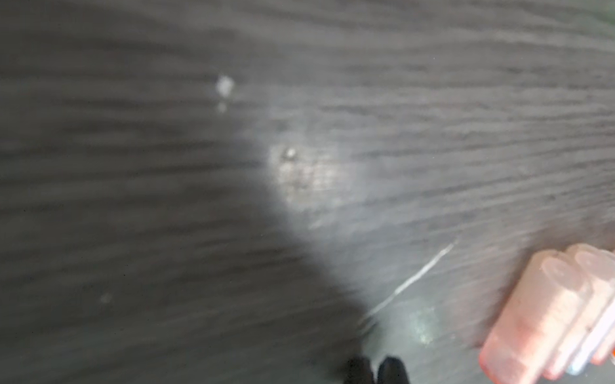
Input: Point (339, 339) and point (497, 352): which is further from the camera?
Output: Point (497, 352).
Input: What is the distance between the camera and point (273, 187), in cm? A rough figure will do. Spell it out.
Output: Six centimetres.
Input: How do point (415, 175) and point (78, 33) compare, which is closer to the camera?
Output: Point (78, 33).
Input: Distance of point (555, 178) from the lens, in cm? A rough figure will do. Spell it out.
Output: Nine centimetres.
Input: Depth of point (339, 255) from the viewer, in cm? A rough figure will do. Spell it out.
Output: Seven centimetres.
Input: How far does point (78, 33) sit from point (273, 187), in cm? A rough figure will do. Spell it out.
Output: Three centimetres.
